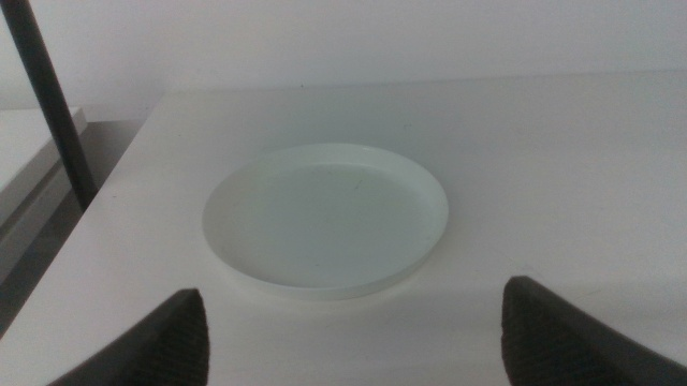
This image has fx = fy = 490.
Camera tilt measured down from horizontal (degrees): 33
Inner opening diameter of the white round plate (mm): 178
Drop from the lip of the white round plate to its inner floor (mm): 16
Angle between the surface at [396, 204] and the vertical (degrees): 88
